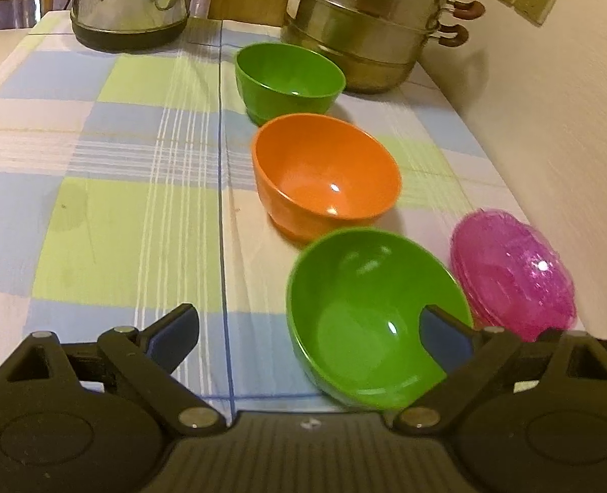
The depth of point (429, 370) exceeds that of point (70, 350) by 196 mm.
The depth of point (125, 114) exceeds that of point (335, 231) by 136 mm.
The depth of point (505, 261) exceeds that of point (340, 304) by 99 mm.
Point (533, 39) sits 479 mm from the camera.
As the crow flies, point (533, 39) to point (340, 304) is 553 mm.
